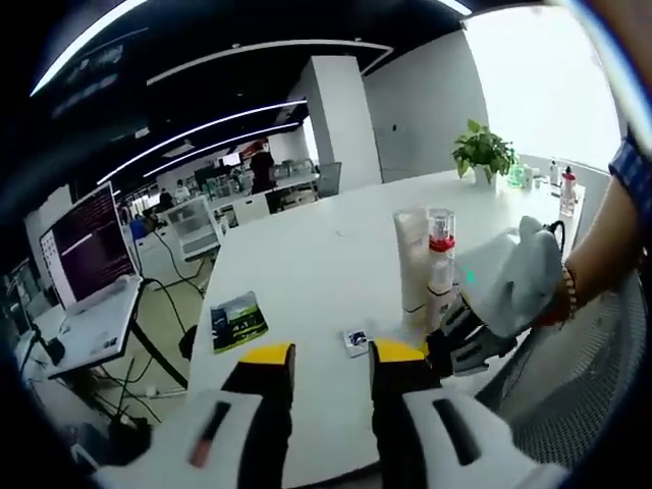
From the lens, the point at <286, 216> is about 1.073 m away.
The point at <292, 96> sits 4.129 m from the camera.
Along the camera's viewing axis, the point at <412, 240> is 0.251 m out.
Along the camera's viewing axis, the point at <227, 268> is 0.642 m out.
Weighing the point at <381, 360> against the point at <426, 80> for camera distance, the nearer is the point at <381, 360>.
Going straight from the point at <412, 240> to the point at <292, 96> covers 5.303 m.
